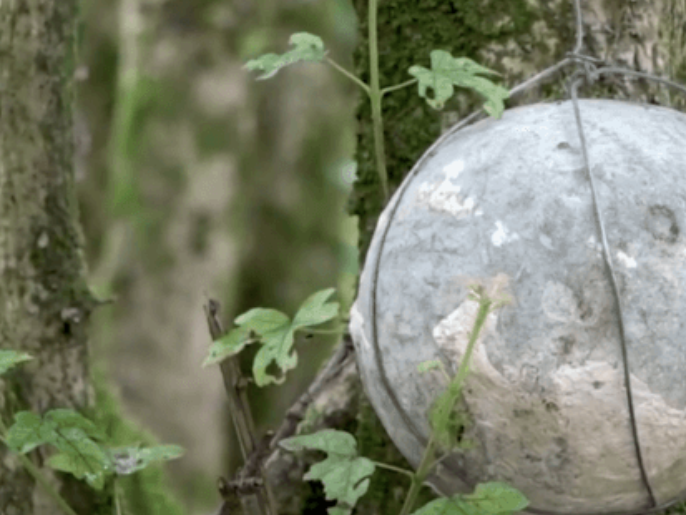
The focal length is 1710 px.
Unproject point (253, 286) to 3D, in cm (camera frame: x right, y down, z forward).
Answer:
(-31, 10, 594)

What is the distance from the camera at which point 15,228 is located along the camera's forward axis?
2.54 meters

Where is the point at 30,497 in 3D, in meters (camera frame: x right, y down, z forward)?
(-0.42, 0.32, 2.35)

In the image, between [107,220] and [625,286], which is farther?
[107,220]

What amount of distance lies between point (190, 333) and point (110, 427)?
272 cm

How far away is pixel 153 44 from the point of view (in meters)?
5.54

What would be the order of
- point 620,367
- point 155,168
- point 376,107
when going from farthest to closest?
point 155,168, point 376,107, point 620,367

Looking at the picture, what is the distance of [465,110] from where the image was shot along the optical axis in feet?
7.26

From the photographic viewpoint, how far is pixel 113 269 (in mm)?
5564

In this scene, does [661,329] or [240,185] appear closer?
[661,329]

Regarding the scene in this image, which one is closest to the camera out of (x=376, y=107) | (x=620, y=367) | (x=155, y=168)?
(x=620, y=367)

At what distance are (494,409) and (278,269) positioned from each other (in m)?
4.28

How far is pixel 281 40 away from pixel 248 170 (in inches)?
19.7

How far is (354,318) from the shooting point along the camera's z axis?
1858 millimetres

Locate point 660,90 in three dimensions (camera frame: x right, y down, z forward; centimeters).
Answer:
(40, -21, 216)

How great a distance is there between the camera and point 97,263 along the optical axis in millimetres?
5839

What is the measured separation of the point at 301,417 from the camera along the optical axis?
2.27m

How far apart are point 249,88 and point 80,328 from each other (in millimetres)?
3184

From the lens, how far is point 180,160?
18.2 ft

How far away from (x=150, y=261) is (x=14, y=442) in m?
3.69

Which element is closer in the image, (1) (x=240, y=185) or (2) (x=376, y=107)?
(2) (x=376, y=107)

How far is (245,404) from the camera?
1.97m

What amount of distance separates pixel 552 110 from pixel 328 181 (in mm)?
4181
